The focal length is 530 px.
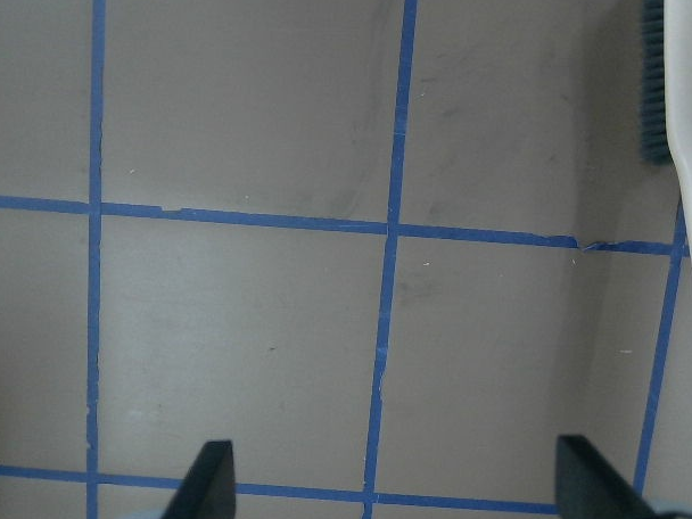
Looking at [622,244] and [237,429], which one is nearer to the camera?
[622,244]

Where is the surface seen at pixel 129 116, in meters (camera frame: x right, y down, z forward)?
(-0.174, -0.115, 0.424)

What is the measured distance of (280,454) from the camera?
1.524 feet

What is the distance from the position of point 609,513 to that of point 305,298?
0.343m

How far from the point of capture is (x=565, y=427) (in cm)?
45.5

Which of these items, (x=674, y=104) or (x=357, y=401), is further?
(x=357, y=401)

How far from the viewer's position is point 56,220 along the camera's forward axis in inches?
17.26

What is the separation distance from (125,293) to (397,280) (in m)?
0.229

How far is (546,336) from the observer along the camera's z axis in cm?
44.4

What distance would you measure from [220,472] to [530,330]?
365mm

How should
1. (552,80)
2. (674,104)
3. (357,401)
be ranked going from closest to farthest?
(674,104) < (552,80) < (357,401)

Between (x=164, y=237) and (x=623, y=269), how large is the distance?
0.382 meters

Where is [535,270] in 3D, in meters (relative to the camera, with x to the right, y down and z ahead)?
(0.158, 0.009, 0.436)

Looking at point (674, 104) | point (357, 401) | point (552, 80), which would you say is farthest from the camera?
point (357, 401)

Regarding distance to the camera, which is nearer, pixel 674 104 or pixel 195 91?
pixel 674 104

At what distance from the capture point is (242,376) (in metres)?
0.455

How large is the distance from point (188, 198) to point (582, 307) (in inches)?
13.40

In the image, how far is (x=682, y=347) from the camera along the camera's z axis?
442mm

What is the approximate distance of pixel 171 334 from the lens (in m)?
0.451

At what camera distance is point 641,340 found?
442 millimetres

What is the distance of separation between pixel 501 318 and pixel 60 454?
40.3 cm

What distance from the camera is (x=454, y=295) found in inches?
17.34

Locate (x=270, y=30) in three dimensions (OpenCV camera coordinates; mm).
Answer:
(-59, -180, 412)
